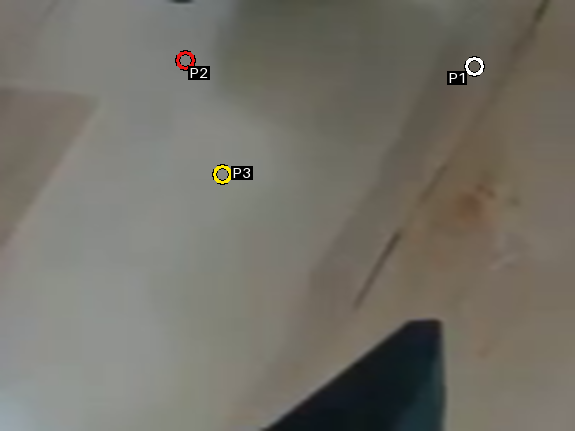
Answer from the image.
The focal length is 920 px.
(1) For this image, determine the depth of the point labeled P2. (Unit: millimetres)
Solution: 234 mm
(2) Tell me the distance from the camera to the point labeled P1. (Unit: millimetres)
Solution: 190 mm
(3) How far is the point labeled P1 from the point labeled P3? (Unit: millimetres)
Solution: 60 mm
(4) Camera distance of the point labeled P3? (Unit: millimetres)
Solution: 208 mm
